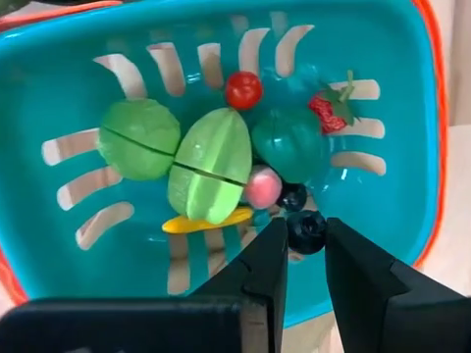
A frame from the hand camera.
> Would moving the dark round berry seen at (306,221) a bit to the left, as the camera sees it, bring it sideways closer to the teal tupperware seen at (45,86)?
yes
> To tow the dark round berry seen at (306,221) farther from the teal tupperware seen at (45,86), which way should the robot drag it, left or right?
right
